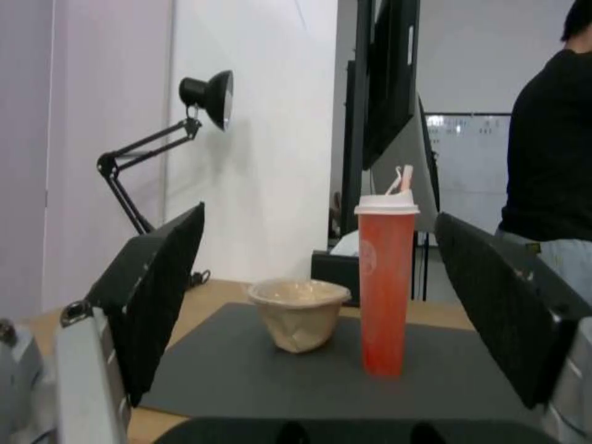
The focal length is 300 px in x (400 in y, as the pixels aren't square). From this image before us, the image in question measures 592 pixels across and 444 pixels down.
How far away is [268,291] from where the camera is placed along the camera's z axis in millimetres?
536

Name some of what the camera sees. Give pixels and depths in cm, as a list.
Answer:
- red drink cup (385, 289): 41.0 cm
- beige paper bowl (299, 312): 44.0 cm

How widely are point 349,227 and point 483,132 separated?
8.207 ft

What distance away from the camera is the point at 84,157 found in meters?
0.986

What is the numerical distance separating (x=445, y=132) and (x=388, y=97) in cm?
228.8

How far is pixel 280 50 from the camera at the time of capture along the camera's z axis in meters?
0.956

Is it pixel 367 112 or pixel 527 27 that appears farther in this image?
pixel 527 27

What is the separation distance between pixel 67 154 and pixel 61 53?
259 millimetres

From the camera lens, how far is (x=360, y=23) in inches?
40.28

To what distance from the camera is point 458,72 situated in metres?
3.009

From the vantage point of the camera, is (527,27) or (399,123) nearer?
(399,123)

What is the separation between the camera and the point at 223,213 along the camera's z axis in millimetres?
969

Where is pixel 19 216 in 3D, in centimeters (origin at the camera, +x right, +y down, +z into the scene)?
(-84.2, -1.8, 90.5)

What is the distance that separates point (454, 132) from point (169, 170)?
277.8 cm

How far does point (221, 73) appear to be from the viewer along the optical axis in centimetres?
79.5

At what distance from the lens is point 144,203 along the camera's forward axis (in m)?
0.966

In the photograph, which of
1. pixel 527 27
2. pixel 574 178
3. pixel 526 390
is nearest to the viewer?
pixel 526 390

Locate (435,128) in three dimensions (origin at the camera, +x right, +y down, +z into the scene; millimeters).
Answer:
(1367, -697, 2910)
